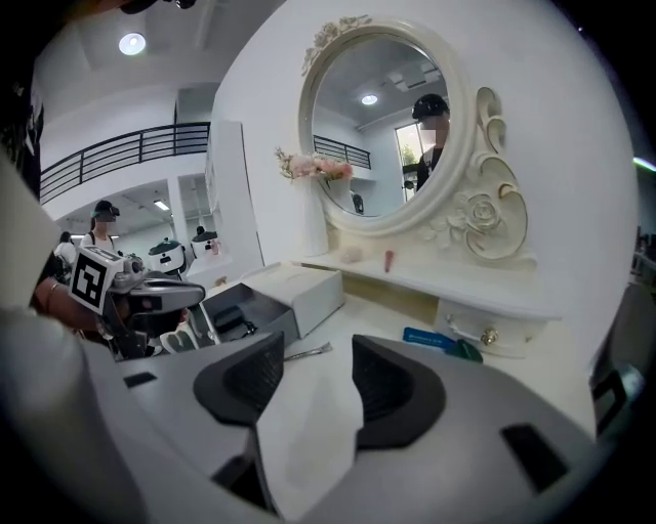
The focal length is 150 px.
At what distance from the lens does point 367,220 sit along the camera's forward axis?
14.95 inches

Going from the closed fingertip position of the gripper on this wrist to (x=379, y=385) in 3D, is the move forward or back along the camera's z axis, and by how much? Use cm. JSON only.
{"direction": "back", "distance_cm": 3.7}

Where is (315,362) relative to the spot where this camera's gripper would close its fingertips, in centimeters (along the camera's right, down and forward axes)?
(-0.1, 9.6, 10.2)

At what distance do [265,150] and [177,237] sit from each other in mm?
2879

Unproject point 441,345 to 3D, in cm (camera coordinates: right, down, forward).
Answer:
(18.0, 12.4, 18.2)

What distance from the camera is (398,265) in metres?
0.300

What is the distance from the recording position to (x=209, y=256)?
5.218 ft

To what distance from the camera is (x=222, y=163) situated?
36.23 inches

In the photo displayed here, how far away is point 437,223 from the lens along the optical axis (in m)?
0.261

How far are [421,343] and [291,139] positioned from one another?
719 millimetres

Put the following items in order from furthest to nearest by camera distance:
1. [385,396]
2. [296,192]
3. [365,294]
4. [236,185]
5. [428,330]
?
[236,185] → [296,192] → [365,294] → [428,330] → [385,396]

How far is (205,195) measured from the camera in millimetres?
2764

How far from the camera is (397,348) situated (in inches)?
2.87

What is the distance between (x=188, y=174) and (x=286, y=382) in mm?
3692

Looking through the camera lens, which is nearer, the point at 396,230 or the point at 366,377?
the point at 366,377

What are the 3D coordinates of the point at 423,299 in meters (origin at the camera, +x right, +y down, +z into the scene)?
(0.232, 0.083, 0.309)

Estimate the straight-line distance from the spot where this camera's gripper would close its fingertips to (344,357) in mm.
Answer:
142

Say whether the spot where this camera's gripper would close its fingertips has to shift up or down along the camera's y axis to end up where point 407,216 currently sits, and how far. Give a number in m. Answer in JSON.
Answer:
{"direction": "up", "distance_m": 0.151}

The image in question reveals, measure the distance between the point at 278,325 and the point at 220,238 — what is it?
1805 millimetres

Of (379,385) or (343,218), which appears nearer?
(379,385)

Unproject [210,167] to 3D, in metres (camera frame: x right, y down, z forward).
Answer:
(-0.953, -0.829, 1.050)

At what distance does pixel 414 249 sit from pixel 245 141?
132.6cm

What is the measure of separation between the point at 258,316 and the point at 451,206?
0.461m

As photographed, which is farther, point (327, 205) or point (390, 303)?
point (327, 205)

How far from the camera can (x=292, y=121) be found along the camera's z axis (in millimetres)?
456

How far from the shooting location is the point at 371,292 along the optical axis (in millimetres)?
387

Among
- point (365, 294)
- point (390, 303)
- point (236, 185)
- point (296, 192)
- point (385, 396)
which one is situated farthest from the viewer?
point (236, 185)
